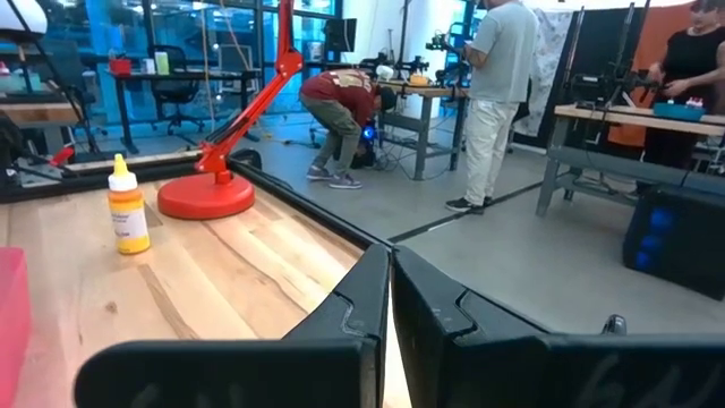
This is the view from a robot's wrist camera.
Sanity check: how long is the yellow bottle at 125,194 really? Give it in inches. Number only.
4.7
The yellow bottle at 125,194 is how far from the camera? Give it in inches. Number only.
16.7
